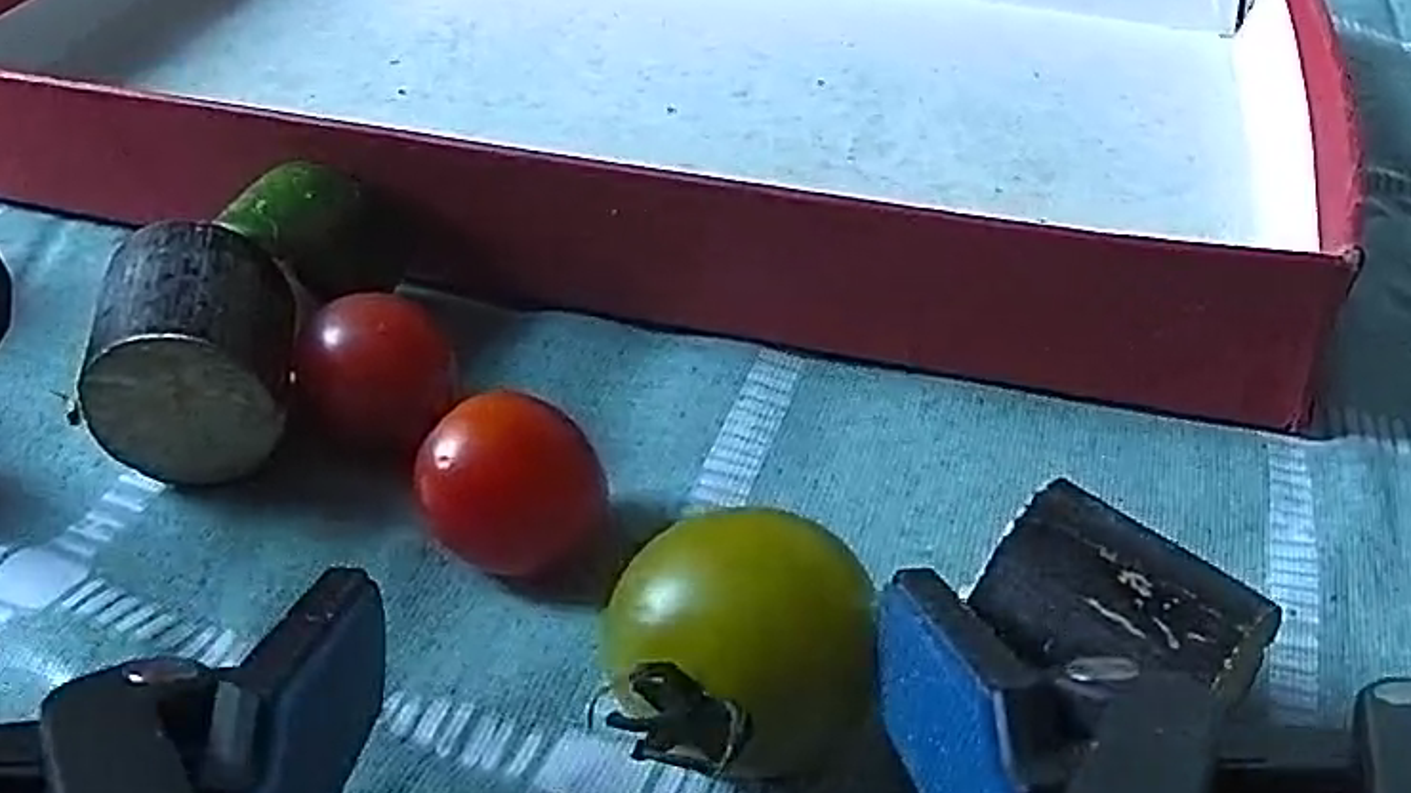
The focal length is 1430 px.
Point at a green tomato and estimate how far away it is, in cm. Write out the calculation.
Position in the image: (744, 620)
Endpoints: (737, 509), (737, 776)
Size in the image = 776 - 509 = 267 px
Real size ≈ 3.2 cm
Distance from the camera = focal length × real size / size in the image = 1430 × 3.2 / 267 = 17.1 cm
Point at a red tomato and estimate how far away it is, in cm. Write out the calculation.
Position in the image: (511, 490)
Endpoints: (442, 418), (574, 550)
Size in the image = √((574 - 442)² + (550 - 418)²) = 187 px
Real size ≈ 2.7 cm
Distance from the camera = focal length × real size / size in the image = 1430 × 2.7 / 187 = 20.6 cm
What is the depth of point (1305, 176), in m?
0.279
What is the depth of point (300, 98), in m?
0.342
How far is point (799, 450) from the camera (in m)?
0.232
